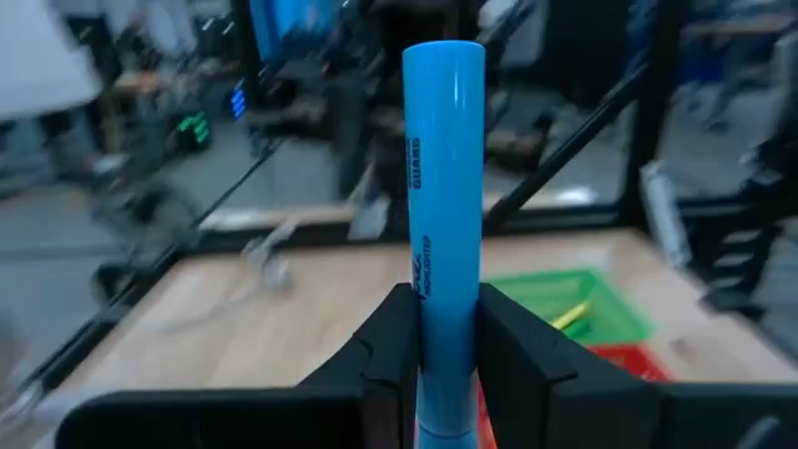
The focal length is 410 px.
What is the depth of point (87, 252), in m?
2.656
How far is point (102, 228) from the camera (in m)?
2.970
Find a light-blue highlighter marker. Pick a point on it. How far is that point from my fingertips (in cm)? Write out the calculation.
Where the fingertips would meet: at (439, 299), depth: about 11.0 cm
Light-blue highlighter marker: at (444, 64), depth: about 7.4 cm
Ahead = object depth - fingertip depth = 7.4 - 11.0 = -3.6 cm
Right of the fingertips: about -0.2 cm
Down from the fingertips: about -4.9 cm
Total distance = sqrt(ahead^2 + right^2 + down^2) = sqrt((-3.6)^2 + (-0.2)^2 + (-4.9)^2) = 6.1 cm
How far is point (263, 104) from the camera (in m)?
0.976
